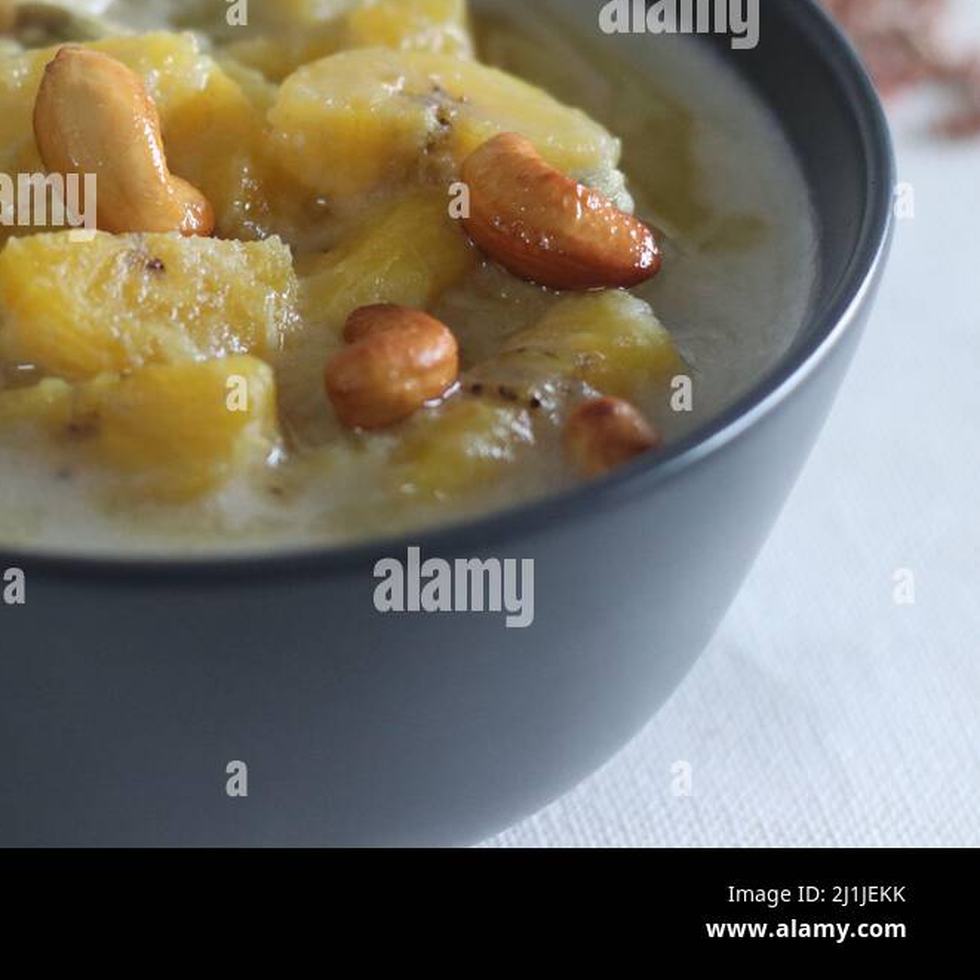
Input: Before I go further, how long is the soft curry chunk located at column 415, row 120, in inches?
Output: ~1.4 in
Input: Guess how far the dark gray bowl rim is from the lens. Measure in inches.
Output: ~12.4 in
